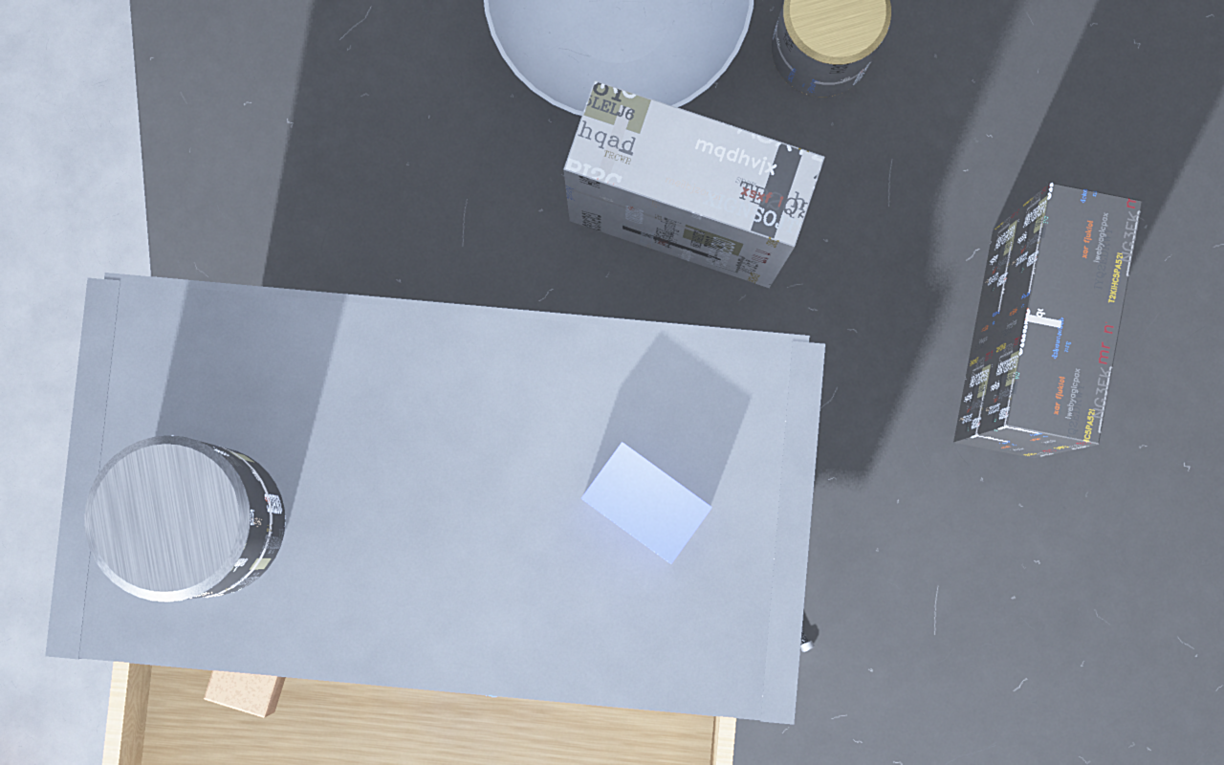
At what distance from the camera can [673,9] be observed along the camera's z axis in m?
1.51

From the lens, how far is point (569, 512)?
1022 millimetres

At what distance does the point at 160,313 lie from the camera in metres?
1.03

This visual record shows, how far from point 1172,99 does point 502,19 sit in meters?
0.49

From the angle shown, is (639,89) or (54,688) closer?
(639,89)

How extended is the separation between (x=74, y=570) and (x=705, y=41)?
67.0cm

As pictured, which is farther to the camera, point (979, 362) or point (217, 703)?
point (979, 362)

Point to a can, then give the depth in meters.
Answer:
(183,519), 0.912 meters

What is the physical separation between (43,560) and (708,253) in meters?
1.14

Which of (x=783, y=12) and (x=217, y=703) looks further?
(x=783, y=12)

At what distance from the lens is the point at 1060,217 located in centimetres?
129.9

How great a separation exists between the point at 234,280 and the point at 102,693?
92.5 cm

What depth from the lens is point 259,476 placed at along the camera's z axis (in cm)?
97.9

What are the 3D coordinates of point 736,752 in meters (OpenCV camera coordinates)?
(0.089, 0.265, 1.468)

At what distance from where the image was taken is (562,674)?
1.02 metres

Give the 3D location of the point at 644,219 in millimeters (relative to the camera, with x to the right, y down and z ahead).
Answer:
(22, -110, 1380)

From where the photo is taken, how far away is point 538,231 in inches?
58.99

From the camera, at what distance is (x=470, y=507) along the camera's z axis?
1.02m
